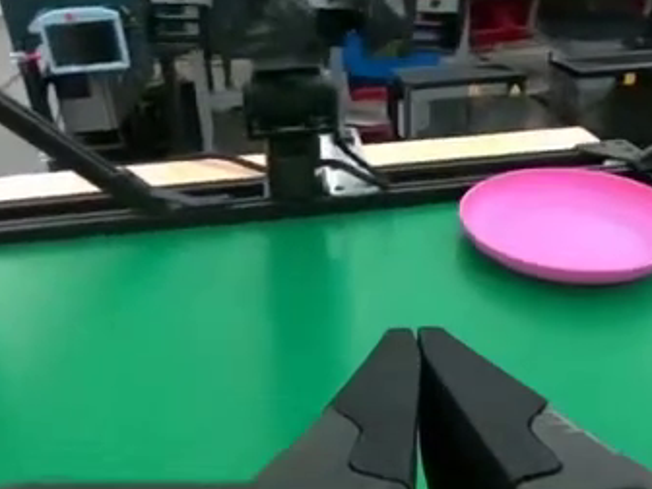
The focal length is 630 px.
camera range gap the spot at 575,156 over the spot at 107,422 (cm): 27.7
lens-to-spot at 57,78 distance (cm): 280.8
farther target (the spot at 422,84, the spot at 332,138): spot at 422,84
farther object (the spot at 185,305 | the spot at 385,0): spot at 185,305
